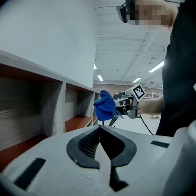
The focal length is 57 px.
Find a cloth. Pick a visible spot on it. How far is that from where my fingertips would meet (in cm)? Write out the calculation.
Where the fingertips would meet: at (102, 124), depth ≈ 11.0 cm
Cloth: at (104, 107), depth ≈ 23.8 cm
Ahead = object depth − fingertip depth = 23.8 − 11.0 = 12.8 cm
Right of the fingertips ≈ 1.6 cm
Down from the fingertips ≈ -1.4 cm
Total distance = √(ahead² + right² + down²) = √(12.8² + 1.6² + (-1.4)²) = 13.0 cm
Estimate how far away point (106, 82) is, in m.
4.520
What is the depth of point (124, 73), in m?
3.373
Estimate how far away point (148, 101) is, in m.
0.237
